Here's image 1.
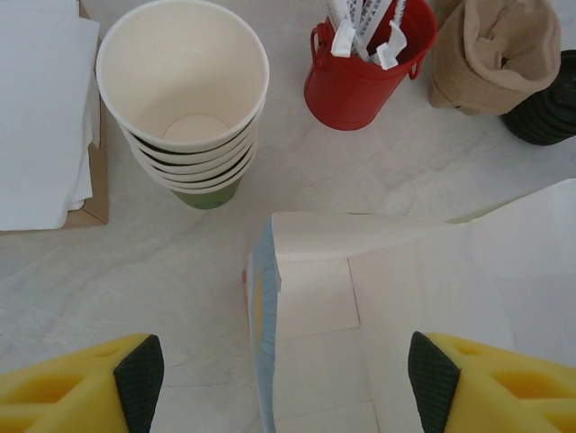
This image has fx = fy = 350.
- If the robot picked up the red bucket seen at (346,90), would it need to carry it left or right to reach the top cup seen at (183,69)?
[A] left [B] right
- [A]
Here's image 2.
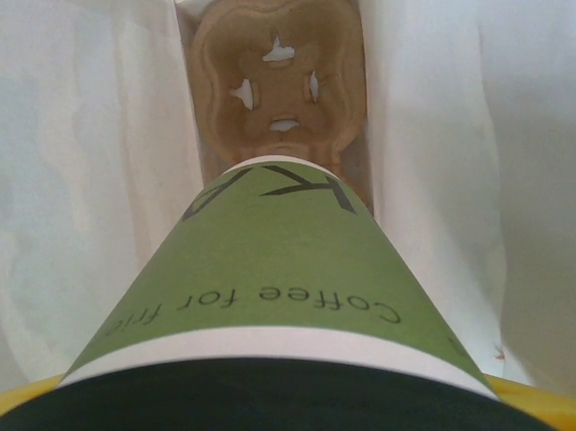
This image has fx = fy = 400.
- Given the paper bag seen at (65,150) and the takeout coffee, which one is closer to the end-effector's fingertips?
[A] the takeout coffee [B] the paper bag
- [A]
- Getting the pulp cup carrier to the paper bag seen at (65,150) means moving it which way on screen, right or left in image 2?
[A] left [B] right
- [A]
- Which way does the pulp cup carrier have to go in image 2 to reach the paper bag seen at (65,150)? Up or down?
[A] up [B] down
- [B]
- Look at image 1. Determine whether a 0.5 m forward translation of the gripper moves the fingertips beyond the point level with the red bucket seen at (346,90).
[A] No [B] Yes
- [B]
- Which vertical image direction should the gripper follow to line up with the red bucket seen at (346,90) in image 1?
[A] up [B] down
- [A]
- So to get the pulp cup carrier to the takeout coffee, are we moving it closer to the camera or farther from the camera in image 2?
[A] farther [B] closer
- [B]
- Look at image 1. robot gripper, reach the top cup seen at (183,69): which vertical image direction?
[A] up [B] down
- [A]
